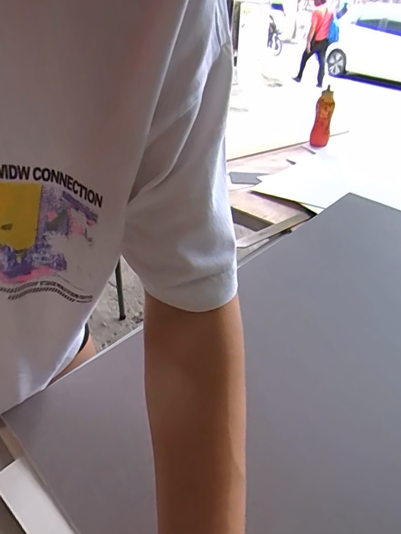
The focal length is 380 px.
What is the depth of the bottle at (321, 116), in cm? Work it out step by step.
Opposite edges: (329, 85), (317, 148)
True size ≈ 20.4 cm
Size in the image = sqrt((329 - 317)^2 + (148 - 85)^2) = 64 px
Distance from the camera = focal length * true size / size in the image = 380 * 20.4 / 64 = 121.1 cm
